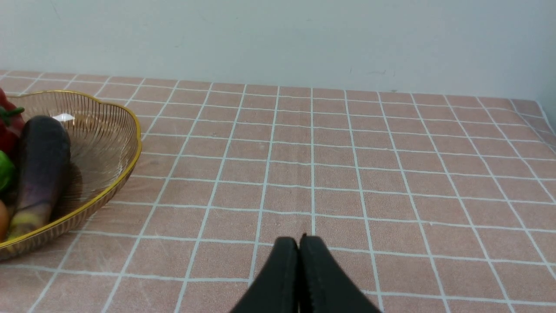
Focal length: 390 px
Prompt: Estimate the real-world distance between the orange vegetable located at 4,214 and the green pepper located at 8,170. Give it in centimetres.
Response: 5.7 cm

